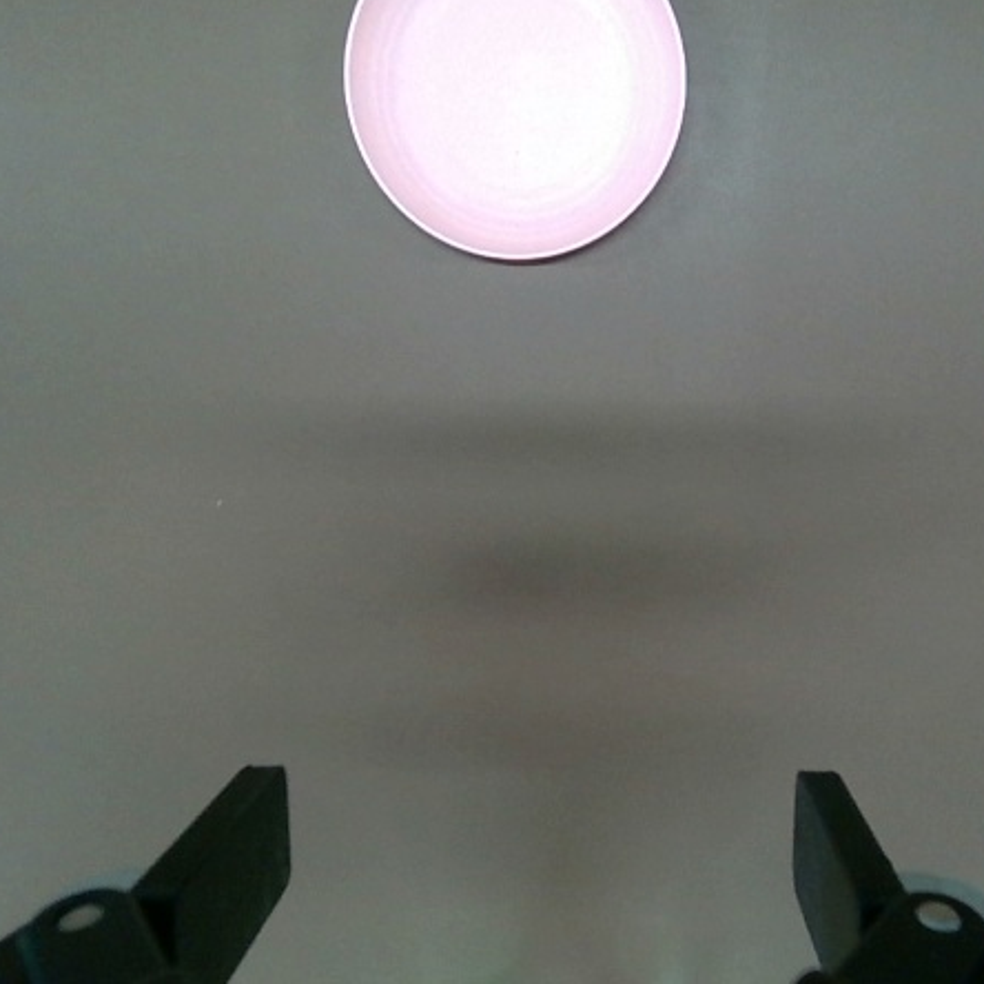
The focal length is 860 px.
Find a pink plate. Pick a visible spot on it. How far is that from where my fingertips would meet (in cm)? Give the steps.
Where the fingertips would meet: pixel (544, 786), depth ~ 16.4 cm
Pink plate: pixel (515, 58), depth ~ 50.8 cm
Ahead = object depth - fingertip depth = 50.8 - 16.4 = 34.4 cm
Right of the fingertips ~ -3.9 cm
Down from the fingertips ~ -30.2 cm
Straight-line distance = sqrt(ahead**2 + right**2 + down**2) = sqrt(34.4**2 + (-3.9)**2 + (-30.2)**2) = 45.9 cm
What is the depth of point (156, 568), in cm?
58.7
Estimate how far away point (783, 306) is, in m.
0.544
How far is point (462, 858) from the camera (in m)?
0.635
